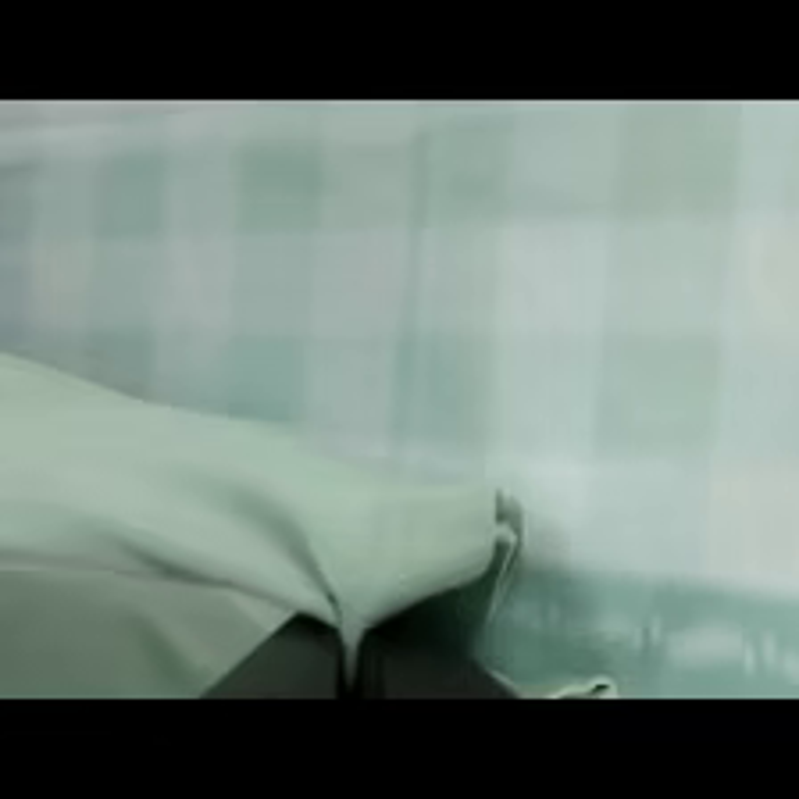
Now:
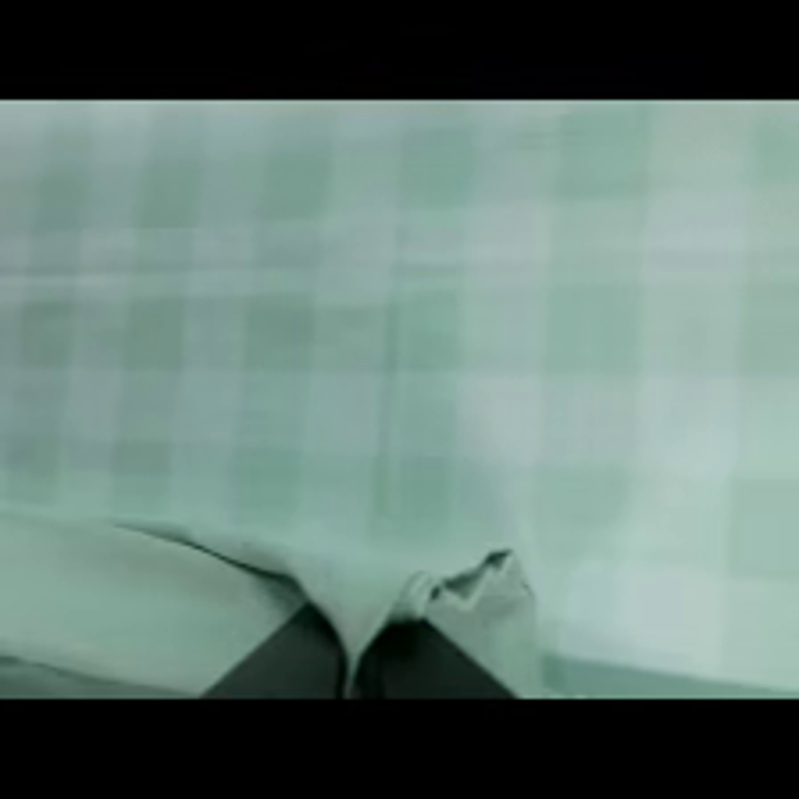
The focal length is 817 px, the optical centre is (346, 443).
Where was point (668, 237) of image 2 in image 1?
out of view
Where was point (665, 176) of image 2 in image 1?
out of view
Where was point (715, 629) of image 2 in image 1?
out of view
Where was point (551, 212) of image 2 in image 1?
out of view
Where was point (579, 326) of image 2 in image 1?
[664, 189]
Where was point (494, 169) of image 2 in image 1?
out of view
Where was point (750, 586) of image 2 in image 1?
out of view
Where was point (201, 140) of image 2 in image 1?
out of view
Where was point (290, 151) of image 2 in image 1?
out of view
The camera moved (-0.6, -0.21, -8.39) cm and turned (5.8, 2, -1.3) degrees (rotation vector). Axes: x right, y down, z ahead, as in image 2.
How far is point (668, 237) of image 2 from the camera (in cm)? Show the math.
Match in image 1: out of view, so can't triangulate
Depth by eye ≈ 37.1 cm
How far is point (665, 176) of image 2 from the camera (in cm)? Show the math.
Match in image 1: out of view, so can't triangulate
Depth by eye ≈ 37.2 cm
